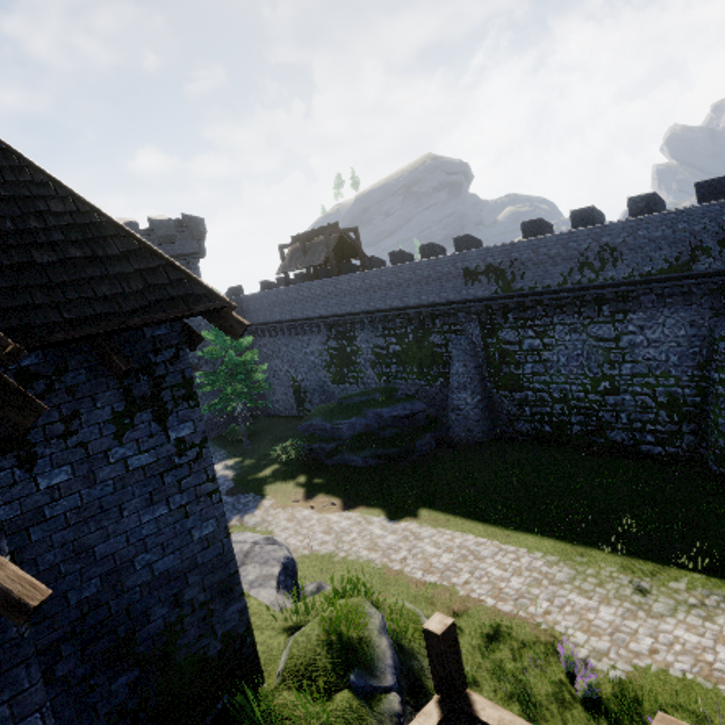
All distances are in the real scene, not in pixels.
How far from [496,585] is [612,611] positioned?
338 cm

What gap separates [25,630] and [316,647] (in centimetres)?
575

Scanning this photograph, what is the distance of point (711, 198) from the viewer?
21.5 meters

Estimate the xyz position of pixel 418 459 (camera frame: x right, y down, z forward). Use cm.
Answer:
(299, 491, 2797)

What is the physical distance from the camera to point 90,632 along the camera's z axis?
7.18 metres

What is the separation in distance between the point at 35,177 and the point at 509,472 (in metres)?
21.6

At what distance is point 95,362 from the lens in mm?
7097

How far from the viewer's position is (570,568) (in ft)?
53.9

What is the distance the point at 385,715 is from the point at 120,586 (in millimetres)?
4165

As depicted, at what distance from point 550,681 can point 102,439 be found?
11.0m

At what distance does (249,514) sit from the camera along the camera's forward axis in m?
26.0

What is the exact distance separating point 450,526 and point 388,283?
1576 cm

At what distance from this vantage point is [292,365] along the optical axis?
43269 mm

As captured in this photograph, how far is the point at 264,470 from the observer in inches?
1227

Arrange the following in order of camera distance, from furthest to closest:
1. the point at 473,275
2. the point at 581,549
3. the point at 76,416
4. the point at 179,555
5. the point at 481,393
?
the point at 481,393 → the point at 473,275 → the point at 581,549 → the point at 179,555 → the point at 76,416

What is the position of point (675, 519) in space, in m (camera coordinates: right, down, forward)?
(10.40, 5.13, 17.43)

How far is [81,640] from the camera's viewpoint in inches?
280

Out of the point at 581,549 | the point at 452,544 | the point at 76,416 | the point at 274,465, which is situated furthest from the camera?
the point at 274,465

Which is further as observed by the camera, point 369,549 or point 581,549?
point 369,549

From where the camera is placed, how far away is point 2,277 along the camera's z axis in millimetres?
6438

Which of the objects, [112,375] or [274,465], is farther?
[274,465]

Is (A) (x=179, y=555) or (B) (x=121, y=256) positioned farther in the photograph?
(A) (x=179, y=555)

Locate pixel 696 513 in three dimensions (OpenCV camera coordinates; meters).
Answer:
(11.25, 4.98, 17.58)
